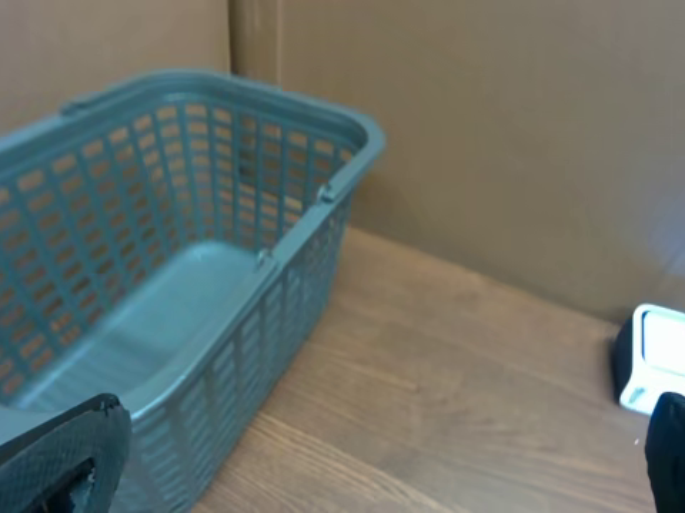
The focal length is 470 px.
In this picture, how far from the camera is the spot at pixel 571,308? A rough figure will do.

Depth: 0.72m.

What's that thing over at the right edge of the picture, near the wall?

A small white-and-black boxy object

Tell me if the basket located at 204,171 is nearer to the camera than 1.4m. Answer yes or no.

Yes

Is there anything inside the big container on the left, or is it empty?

It looks empty

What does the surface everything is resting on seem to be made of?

Wood, or something wood-look

How much distance separates the camera from the spot at pixel 134,173? A rough figure will do.

About 0.55m from the camera.

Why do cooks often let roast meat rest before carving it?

Resting helps the meat hold on to its juices when it's sliced.

